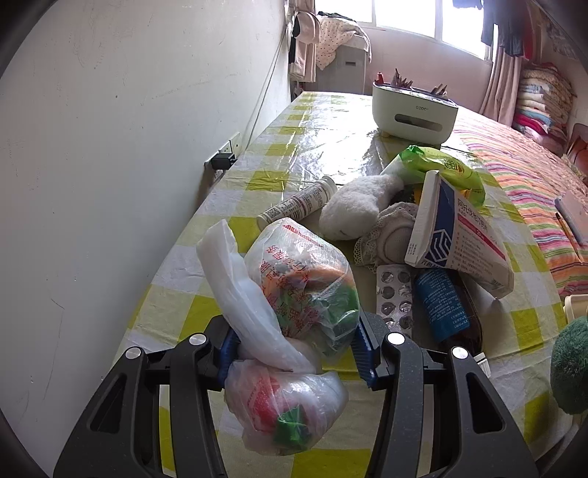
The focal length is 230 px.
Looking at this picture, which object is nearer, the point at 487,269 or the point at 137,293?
the point at 487,269

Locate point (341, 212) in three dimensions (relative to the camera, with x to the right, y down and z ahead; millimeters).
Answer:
(41, -26, 196)

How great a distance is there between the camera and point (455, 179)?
0.194 meters

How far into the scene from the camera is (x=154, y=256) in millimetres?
457

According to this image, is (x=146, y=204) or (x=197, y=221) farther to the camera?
(x=146, y=204)

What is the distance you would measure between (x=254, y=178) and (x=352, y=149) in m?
0.206

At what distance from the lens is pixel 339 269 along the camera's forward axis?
0.330 ft

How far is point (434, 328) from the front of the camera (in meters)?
0.146

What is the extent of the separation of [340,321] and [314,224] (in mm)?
175

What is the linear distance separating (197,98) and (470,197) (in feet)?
2.183

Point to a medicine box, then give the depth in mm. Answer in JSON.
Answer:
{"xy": [459, 239], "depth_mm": 143}

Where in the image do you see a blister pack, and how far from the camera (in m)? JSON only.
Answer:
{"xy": [395, 298], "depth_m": 0.172}

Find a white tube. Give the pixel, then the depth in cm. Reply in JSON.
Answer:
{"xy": [297, 204], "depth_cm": 24.2}

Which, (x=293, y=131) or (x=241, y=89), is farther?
(x=241, y=89)

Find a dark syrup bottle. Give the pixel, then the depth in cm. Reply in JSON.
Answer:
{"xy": [446, 305], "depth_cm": 14.1}

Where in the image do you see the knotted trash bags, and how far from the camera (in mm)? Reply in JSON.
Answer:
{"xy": [294, 316], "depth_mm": 93}

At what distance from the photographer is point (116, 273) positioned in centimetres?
34.2

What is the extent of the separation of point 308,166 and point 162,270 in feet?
0.877

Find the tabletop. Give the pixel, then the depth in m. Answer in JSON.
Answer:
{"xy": [323, 147], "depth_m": 0.408}

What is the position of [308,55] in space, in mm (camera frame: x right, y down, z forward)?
(93, -1346, 1228)

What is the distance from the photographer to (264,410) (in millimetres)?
63

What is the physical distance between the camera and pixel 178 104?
0.435 m

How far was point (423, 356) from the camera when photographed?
6.7 centimetres
